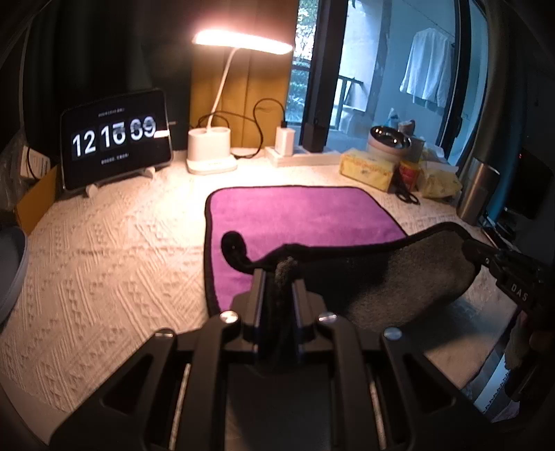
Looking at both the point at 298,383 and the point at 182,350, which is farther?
the point at 298,383

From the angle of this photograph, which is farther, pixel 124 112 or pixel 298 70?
pixel 298 70

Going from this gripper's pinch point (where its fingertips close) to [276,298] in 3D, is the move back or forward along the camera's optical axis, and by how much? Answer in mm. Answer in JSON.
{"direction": "back", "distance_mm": 22}

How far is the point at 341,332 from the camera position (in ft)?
0.226

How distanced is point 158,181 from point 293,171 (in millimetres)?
276

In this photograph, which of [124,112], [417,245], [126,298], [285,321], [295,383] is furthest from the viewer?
[124,112]

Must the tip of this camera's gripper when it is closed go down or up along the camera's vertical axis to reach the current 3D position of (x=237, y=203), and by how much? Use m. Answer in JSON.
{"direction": "up", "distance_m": 0.065}

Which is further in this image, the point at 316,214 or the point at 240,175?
the point at 240,175

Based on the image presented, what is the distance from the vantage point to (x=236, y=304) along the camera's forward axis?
95 mm

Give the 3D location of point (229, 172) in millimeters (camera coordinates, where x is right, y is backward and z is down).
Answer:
(-91, -410, -104)

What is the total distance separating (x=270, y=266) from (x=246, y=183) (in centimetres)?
27.7

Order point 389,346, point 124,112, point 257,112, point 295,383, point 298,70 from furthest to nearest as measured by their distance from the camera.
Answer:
point 298,70 → point 257,112 → point 124,112 → point 295,383 → point 389,346

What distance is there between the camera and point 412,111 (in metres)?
1.561

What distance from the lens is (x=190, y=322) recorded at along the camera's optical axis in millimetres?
163

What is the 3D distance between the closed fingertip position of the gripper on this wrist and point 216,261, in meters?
0.109

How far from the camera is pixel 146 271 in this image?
19.6cm

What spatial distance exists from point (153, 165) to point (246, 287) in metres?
0.331

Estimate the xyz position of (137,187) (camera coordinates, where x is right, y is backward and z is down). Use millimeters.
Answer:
(-252, -326, -67)

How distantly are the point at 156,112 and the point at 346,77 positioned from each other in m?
2.266

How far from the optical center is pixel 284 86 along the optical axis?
407mm

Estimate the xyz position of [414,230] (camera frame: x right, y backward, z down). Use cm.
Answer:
(24.2, -31.3, 1.1)

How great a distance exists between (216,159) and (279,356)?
408 mm

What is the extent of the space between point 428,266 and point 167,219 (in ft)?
1.094

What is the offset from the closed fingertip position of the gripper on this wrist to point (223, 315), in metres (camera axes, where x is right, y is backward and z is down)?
(-0.021, 0.052, 0.002)

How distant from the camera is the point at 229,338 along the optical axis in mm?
72

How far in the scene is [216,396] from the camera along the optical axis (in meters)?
0.043

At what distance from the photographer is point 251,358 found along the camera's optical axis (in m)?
0.067
